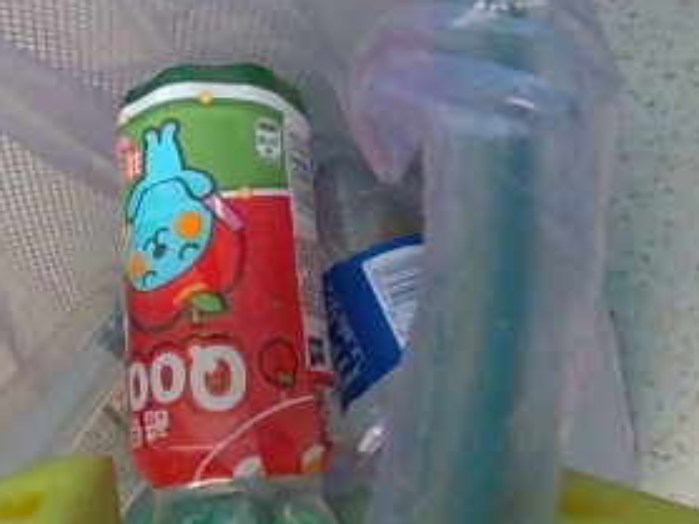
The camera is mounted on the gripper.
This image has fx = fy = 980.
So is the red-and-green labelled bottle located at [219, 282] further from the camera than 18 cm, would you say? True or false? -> true
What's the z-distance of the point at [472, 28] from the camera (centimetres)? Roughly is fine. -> 8 cm
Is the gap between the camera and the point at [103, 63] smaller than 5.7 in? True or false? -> false
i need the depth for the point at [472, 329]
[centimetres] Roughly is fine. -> 8 cm
